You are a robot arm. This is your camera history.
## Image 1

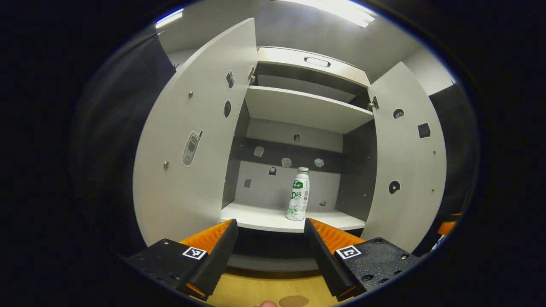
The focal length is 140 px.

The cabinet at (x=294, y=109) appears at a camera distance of 502 mm.
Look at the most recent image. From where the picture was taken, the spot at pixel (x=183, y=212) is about 155 mm away.
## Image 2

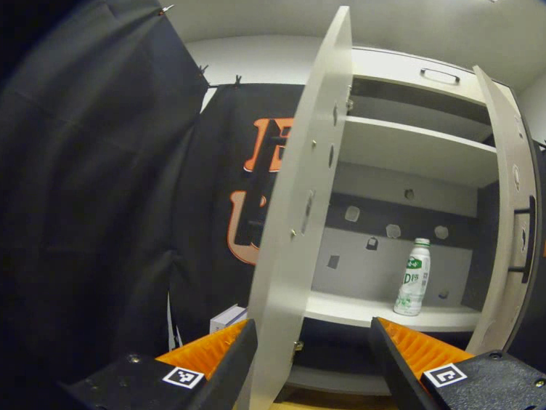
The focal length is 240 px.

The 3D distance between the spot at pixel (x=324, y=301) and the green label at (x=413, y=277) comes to 219 mm.
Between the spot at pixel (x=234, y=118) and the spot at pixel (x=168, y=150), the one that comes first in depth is the spot at pixel (x=168, y=150).
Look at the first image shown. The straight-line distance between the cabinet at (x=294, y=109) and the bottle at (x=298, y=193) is 360 mm.
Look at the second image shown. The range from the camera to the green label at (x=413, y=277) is 417 mm.
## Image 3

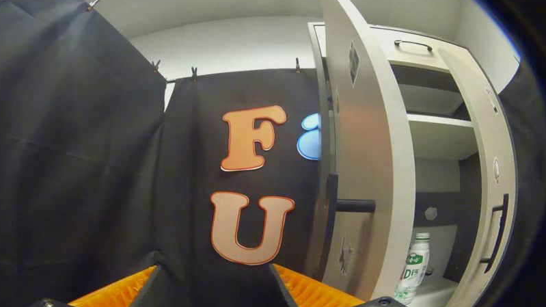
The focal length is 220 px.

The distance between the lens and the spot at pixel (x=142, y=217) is 715 mm.
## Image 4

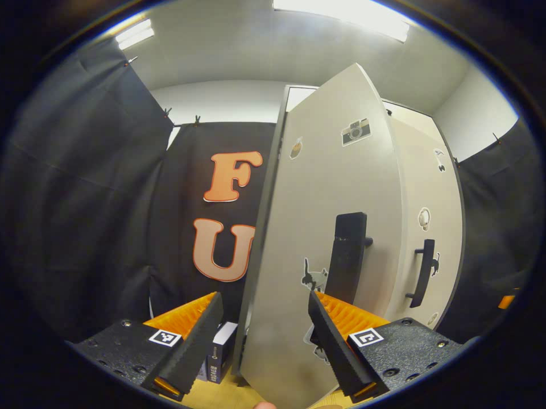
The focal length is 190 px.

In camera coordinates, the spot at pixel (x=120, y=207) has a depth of 583 mm.
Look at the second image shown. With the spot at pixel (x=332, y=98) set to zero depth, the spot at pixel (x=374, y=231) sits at 379 mm.
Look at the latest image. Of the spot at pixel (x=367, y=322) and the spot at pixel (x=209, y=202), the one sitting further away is the spot at pixel (x=209, y=202).
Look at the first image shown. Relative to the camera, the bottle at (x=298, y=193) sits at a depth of 419 mm.
